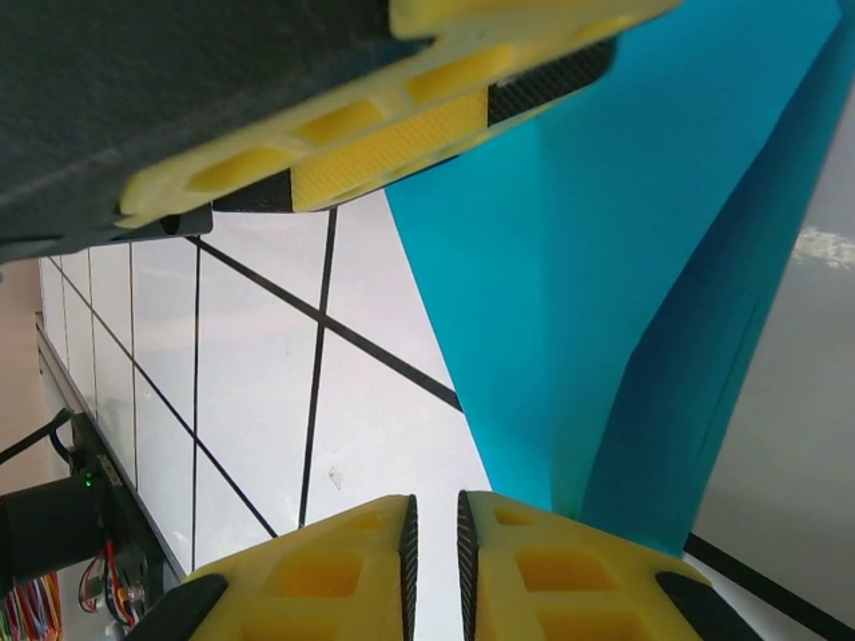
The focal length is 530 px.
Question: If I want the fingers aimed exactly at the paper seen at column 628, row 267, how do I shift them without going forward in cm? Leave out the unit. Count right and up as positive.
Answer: [3.3, 4.1]

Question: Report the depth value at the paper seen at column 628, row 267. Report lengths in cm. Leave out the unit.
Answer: 9.1

